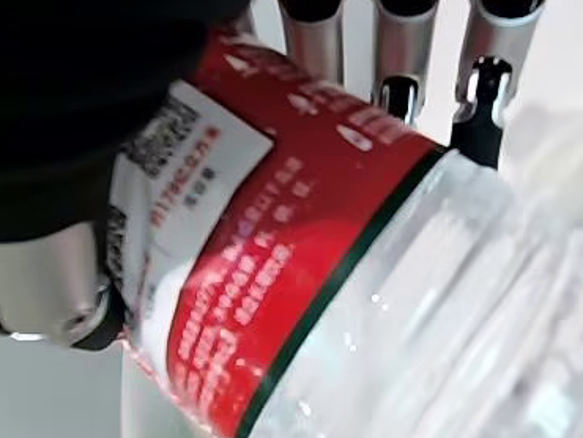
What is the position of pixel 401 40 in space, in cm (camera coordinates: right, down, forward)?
(2.7, -4.4, 12.2)

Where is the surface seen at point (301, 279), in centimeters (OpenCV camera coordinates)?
(0.2, 0.9, 7.2)

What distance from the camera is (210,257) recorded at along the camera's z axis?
7.7cm

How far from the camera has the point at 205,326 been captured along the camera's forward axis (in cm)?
7.9

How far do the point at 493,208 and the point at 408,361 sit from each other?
27 mm

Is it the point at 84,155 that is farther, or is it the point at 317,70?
the point at 317,70

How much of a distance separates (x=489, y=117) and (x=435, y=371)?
79mm

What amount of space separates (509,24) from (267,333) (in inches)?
3.40

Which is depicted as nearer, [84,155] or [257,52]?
[84,155]

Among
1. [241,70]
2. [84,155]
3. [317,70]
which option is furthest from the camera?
[317,70]

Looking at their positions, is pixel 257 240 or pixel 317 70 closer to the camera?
pixel 257 240

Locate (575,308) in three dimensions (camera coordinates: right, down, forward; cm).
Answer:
(4.3, 1.4, 7.5)

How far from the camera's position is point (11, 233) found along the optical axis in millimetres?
67

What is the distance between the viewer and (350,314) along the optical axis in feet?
0.23

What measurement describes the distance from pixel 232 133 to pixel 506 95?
8.1 centimetres

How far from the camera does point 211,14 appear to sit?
0.06m

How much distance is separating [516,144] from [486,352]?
248 millimetres

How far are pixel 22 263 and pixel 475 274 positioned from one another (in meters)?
0.07

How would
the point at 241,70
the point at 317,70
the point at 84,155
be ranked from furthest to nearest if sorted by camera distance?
the point at 317,70 → the point at 241,70 → the point at 84,155

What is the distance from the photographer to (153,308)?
0.280ft

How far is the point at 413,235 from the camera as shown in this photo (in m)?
0.07

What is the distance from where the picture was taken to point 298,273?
72 millimetres

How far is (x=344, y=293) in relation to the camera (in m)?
0.07
